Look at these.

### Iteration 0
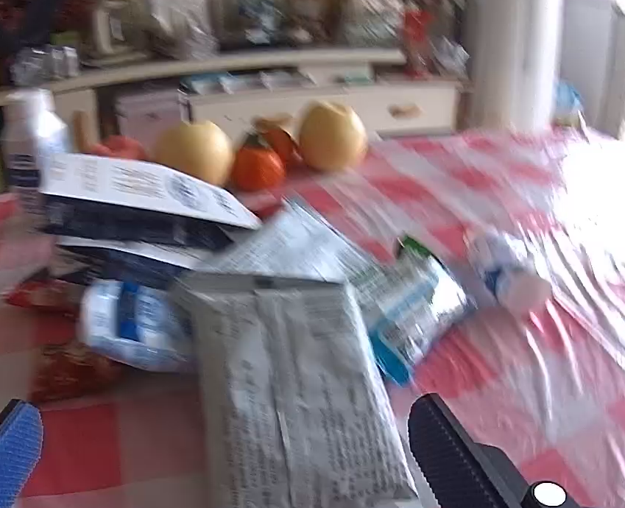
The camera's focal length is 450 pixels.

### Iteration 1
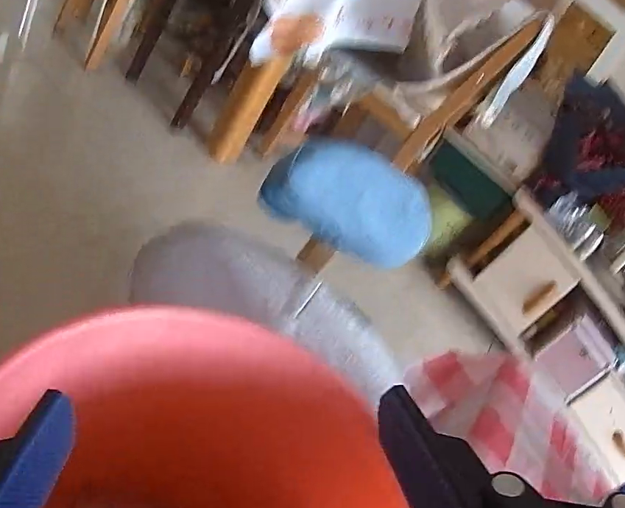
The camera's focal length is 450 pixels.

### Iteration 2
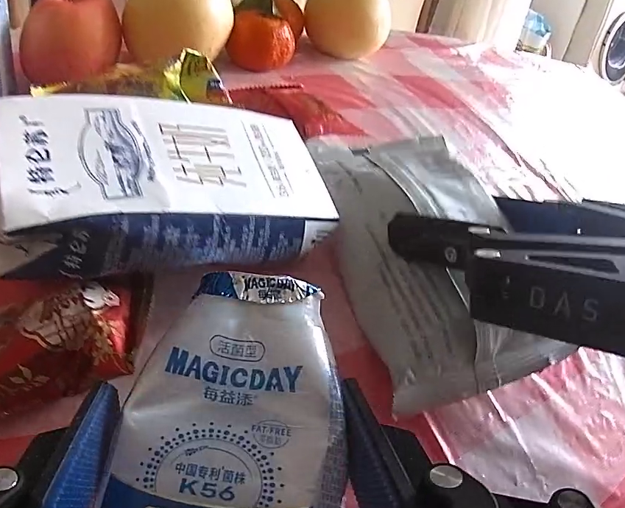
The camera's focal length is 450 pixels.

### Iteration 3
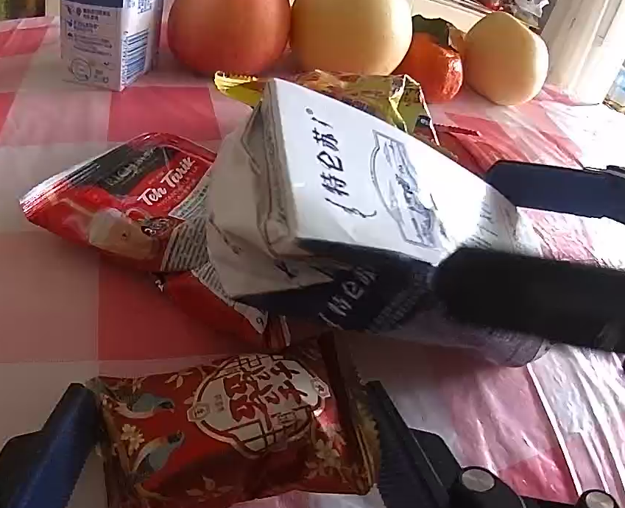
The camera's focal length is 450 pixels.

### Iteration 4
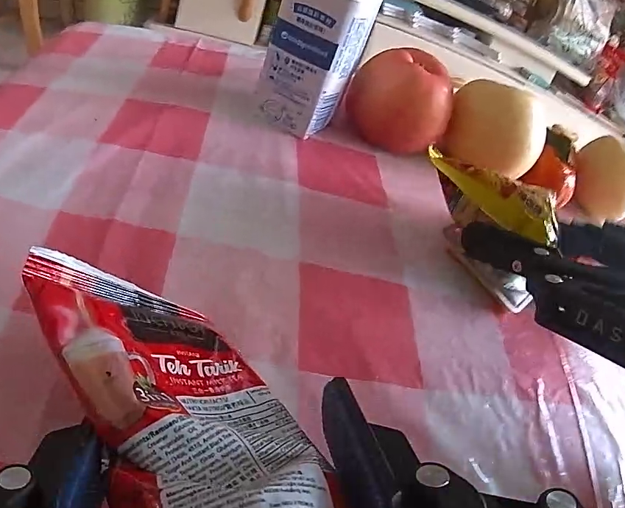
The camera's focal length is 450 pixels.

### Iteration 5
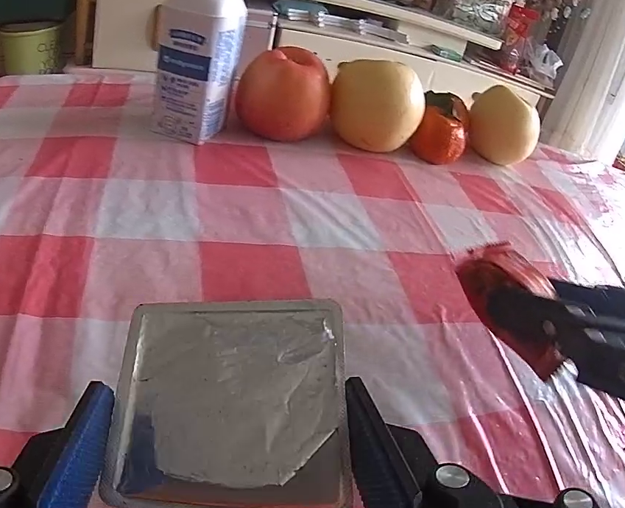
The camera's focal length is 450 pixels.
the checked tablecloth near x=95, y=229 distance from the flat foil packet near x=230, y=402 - 16cm
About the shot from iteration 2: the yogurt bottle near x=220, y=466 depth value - 9cm
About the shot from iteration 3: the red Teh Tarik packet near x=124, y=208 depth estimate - 14cm
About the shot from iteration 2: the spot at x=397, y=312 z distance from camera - 17cm
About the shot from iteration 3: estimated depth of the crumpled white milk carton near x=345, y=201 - 10cm
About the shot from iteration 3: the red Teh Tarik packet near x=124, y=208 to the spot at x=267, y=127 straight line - 6cm
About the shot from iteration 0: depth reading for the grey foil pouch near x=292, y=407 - 21cm
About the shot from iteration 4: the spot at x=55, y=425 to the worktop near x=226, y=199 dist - 14cm
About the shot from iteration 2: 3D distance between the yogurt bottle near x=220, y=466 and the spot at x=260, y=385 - 2cm
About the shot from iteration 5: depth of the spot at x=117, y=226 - 23cm
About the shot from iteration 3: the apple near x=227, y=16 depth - 22cm
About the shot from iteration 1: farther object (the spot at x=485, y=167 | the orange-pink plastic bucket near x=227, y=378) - The spot at x=485, y=167
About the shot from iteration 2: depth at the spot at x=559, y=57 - 200cm
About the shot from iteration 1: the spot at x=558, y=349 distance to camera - 129cm
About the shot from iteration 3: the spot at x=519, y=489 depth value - 13cm
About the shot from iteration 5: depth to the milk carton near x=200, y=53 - 27cm
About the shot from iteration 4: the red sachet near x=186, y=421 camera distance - 10cm
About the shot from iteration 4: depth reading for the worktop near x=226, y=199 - 22cm
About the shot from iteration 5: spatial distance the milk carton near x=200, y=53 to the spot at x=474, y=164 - 28cm
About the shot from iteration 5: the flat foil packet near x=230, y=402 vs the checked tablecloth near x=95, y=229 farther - The checked tablecloth
